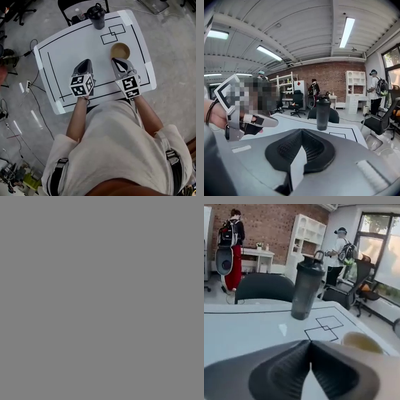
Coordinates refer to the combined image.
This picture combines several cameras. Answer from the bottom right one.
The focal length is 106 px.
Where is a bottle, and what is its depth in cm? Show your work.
Location: (307, 289)
Edge pixels: (294, 283), (319, 286)
Size in the image = √((319 - 294)² + (286 - 283)²) = 25 px
True size ≈ 8.1 cm
Distance from the camera = focal length × true size / size in the image = 106 × 8.1 / 25 = 34.3 cm
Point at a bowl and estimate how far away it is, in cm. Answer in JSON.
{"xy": [362, 342], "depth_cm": 27.9}
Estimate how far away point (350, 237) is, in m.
2.840
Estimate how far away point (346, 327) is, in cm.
39.2
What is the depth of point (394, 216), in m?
1.997
